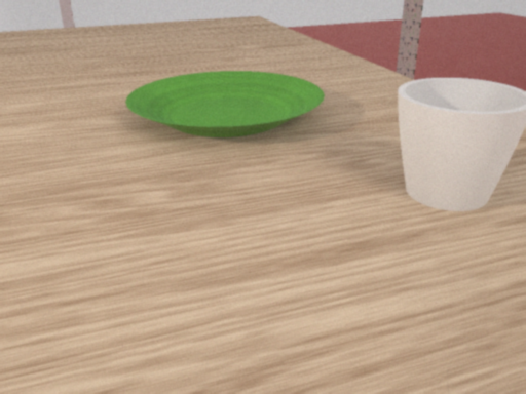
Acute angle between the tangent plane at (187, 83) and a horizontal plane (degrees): 31°
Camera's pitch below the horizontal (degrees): 28°
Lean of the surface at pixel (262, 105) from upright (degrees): 88°
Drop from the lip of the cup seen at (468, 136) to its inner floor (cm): 7.1 cm
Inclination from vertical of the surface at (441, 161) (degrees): 11°
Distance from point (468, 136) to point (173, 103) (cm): 33.5 cm
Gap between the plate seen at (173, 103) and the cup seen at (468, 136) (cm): 11.0 cm
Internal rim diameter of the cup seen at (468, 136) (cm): 7.6 cm
